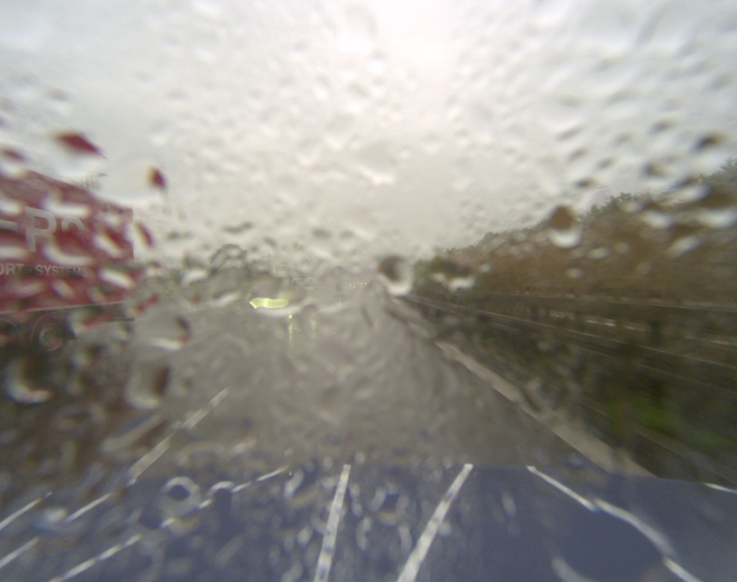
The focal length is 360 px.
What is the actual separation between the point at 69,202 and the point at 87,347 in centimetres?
341

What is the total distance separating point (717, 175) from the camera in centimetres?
3231

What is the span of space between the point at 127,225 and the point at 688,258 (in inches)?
484

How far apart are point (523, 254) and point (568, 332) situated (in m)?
2.63

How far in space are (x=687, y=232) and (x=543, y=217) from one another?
195 ft

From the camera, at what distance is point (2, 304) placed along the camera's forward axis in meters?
6.31

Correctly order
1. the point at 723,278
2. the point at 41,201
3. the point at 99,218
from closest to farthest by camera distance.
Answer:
the point at 723,278 < the point at 41,201 < the point at 99,218

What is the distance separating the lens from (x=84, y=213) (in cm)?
837

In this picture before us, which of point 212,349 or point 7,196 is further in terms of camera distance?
point 212,349

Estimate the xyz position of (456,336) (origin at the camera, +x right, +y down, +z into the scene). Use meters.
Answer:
(2.20, 1.16, 9.28)

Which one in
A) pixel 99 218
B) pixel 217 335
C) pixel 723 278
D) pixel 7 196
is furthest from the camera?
pixel 217 335

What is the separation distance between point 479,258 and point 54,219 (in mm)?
11182

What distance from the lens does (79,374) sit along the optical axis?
6.31m

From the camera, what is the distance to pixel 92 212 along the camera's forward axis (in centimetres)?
865

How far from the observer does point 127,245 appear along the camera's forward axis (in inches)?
396

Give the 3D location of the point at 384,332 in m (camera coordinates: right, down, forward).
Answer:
(0.39, 1.14, 9.81)

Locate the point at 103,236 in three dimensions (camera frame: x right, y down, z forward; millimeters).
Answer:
(-7024, -1441, 9042)

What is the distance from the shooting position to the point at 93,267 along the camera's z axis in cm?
870

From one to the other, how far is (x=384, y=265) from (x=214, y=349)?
6.96 metres

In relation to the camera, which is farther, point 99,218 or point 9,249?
point 99,218

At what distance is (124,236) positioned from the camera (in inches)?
389

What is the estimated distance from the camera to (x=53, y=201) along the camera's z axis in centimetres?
747
